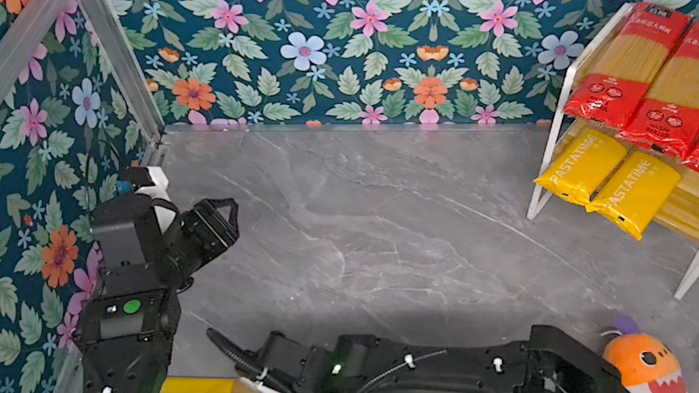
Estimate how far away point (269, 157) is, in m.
1.193
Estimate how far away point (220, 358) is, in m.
0.644
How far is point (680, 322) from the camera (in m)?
0.955
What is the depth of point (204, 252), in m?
0.704
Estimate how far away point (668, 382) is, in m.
0.800
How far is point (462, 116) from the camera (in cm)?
125.0
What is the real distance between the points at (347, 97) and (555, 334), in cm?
78.2
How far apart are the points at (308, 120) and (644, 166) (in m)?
0.691
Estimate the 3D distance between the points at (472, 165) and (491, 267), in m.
0.247
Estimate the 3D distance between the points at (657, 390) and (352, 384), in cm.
45.6
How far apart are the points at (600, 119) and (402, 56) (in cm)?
48.2
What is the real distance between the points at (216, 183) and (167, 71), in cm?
24.9
